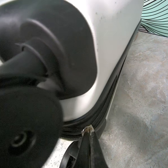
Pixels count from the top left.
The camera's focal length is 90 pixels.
Question: Would you say the surface at (x=122, y=132) is behind the surface at (x=62, y=60), depth-wise, from the camera's view?
Answer: Yes

Question: For this image, determine the depth of the surface at (x=51, y=54).
Answer: 0.065 m, roughly.

Question: Which would the camera see as farther away: the surface at (x=44, y=52) or the surface at (x=111, y=132)?
Answer: The surface at (x=111, y=132) is the more distant one.

Question: Estimate the camera's range to the surface at (x=83, y=39).
Answer: The camera is 0.069 m from the surface at (x=83, y=39).

